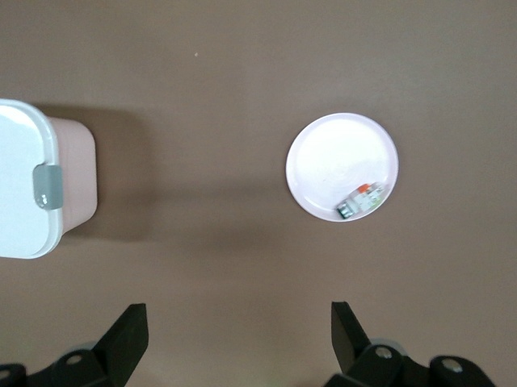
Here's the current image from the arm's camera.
How far does the arm still need to advance before the fingertips are even with the pink plate seen at (330, 157)? Give it in cm. Tell me briefly.
=> Looks like 38 cm.
The gripper needs to line up with the box seen at (24, 189); what side-to-side move does that take? Give it in cm. Tell me briefly.
=> About 33 cm to the left, I think.
What's the along-axis gap between the gripper tips and the box seen at (24, 189)? Give it in cm. Tell me briefly.
=> It's 30 cm.
Which side of the fingers is the pink plate seen at (330, 157) on, and how far over? Give it in cm. Tell me briefly.
=> Roughly 14 cm to the right.
